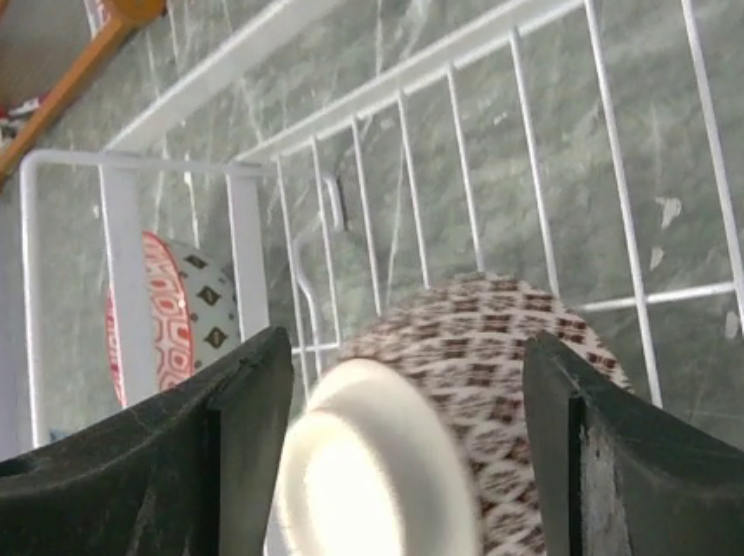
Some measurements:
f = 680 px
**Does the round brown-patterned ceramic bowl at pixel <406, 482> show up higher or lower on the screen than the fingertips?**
lower

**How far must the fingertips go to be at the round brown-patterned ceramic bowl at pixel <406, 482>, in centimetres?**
3.6 centimeters

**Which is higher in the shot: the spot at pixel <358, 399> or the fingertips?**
the fingertips

